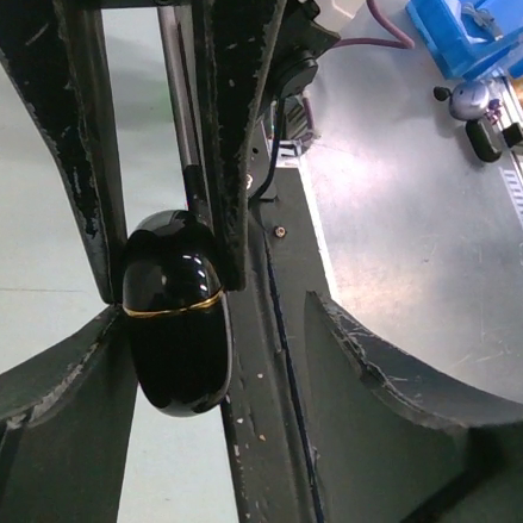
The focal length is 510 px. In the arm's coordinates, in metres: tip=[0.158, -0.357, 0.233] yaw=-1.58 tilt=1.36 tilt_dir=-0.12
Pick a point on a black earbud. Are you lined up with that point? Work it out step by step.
Black earbud: pixel (173, 293)
Where the gripper would land if lowered vertically: (75, 408)
Gap right in the picture ≈ -0.028 m, ignoring height (the point only appears right of the landing spot because of the viewpoint)
Gap up in the picture ≈ -0.012 m, ignoring height (the point only appears above the landing spot because of the viewpoint)
Picture right, in the arm's axes = (cos(yaw), sin(yaw)) = (cos(-1.58), sin(-1.58)) = (-0.009, -1.000)
Picture up, in the arm's axes = (-sin(yaw), cos(yaw)) = (1.000, -0.009)
Move = gap right × picture right + gap up × picture up = -0.028 × (-0.009, -1.000) + (-0.012) × (1.000, -0.009) = (-0.012, 0.028) m
Goal = tip + move = (0.158, -0.357) + (-0.012, 0.028) = (0.146, -0.329) m
Length of the move = √((-0.012)² + 0.028²) = 0.030 m
Lined up (within 0.02 m)? 0.030 ≥ 0.02, so no
